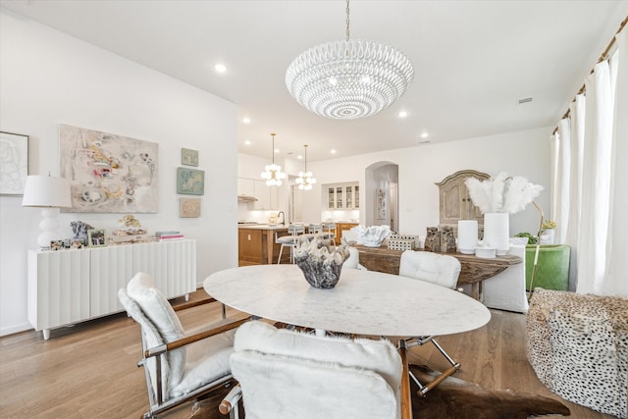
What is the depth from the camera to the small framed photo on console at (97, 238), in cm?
273.0
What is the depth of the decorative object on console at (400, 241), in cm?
312.1
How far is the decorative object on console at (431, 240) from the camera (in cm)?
308.2
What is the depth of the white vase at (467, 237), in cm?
282.8
